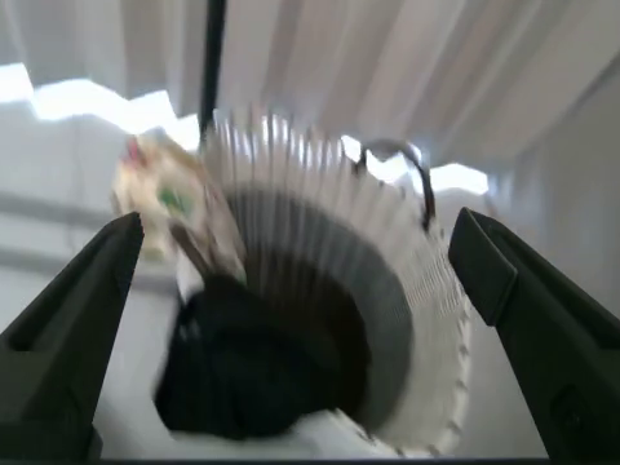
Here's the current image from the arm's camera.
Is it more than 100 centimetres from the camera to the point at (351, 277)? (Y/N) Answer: N.
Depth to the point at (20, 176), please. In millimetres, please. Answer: About 980 millimetres from the camera.
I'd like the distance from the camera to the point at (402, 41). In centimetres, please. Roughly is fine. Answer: 113 centimetres from the camera.
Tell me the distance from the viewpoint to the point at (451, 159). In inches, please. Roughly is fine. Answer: 57 inches or so.
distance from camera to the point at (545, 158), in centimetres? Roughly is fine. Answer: Roughly 122 centimetres.
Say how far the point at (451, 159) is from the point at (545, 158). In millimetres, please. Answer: Around 285 millimetres, point to point.
